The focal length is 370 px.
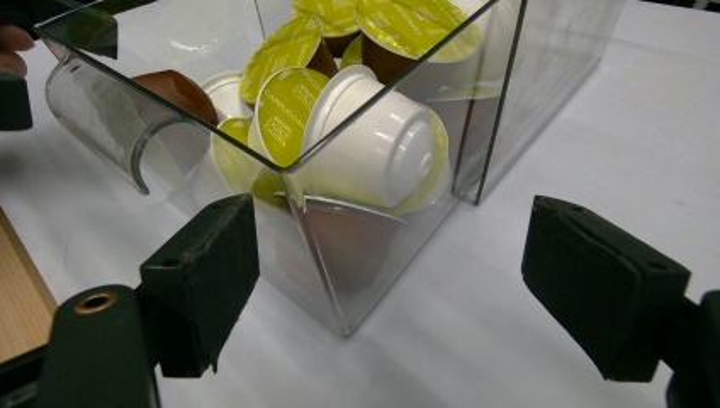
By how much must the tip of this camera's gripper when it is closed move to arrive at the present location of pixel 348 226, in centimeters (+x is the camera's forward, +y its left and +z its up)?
(0.2, 1.2, -0.1)

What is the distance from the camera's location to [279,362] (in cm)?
14.7

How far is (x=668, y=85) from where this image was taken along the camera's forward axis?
25.6 cm

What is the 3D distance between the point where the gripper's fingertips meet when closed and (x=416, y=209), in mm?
40

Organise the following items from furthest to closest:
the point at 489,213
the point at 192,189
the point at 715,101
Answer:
1. the point at 715,101
2. the point at 489,213
3. the point at 192,189

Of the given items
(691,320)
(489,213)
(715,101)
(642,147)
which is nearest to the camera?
(691,320)

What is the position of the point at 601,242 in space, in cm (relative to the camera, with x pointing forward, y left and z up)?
(7.4, -4.9, -0.8)

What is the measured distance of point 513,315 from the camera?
154 mm

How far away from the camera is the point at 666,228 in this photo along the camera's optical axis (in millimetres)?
177

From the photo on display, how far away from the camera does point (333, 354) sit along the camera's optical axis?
148mm

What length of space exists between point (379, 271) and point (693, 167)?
191 millimetres

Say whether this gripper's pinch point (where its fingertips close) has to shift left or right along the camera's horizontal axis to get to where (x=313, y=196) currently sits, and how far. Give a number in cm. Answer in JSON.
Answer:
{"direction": "left", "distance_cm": 2.0}

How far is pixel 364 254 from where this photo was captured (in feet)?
0.426

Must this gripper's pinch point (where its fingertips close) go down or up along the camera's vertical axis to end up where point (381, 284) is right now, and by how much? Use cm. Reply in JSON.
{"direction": "down", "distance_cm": 2.8}

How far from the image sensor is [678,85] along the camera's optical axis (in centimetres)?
25.6

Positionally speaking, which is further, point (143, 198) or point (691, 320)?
point (143, 198)

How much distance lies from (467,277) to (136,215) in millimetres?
182

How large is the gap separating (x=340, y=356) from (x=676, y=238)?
166 millimetres

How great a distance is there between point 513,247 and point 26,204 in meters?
0.278

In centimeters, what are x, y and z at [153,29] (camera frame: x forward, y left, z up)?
(20.7, 11.6, 9.8)

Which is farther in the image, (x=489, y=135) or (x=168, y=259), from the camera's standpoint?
(x=489, y=135)

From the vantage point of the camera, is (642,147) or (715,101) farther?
(715,101)

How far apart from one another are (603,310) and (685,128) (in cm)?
22.6

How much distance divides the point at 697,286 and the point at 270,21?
0.830 feet

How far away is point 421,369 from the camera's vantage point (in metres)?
0.142

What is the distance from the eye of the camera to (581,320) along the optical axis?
7.8 cm

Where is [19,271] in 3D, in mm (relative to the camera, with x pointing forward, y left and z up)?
(211, 195, -39)
